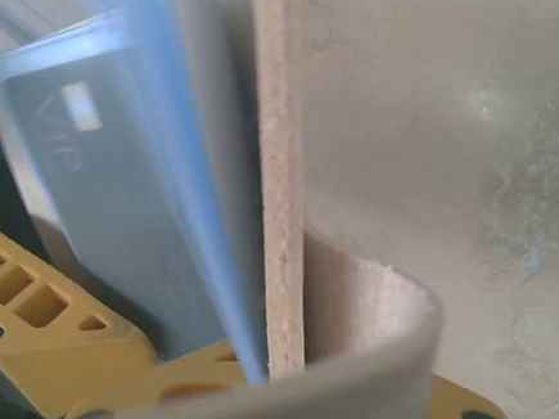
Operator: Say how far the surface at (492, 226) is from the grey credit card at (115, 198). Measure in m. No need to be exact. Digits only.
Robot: 0.32
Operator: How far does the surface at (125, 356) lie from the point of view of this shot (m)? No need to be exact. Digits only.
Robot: 0.13
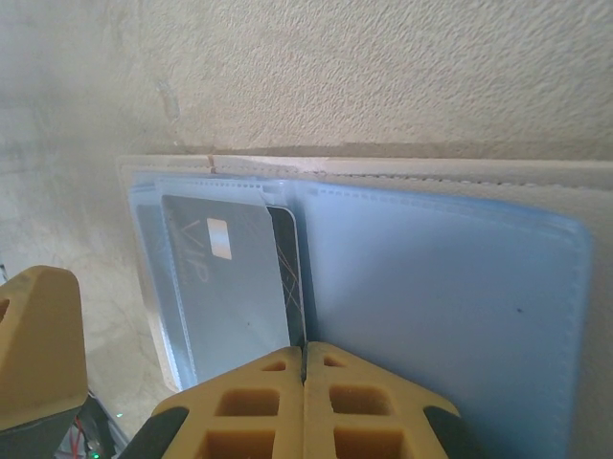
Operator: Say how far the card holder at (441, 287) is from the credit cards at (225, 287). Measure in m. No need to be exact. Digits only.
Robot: 0.07
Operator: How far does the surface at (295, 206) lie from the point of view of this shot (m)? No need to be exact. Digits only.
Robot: 0.09
